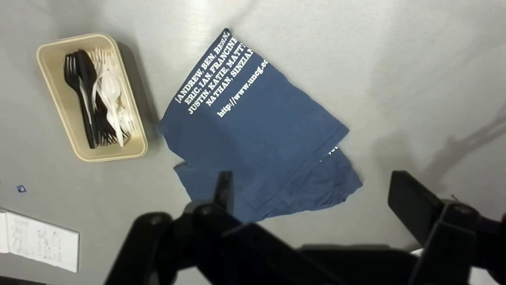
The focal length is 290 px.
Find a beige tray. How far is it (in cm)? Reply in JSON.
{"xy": [51, 52], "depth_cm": 51.2}
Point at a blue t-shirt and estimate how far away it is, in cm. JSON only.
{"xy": [245, 125], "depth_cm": 54.6}
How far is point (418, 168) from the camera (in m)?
0.537
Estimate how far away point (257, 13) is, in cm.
47.9
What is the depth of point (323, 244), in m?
0.627
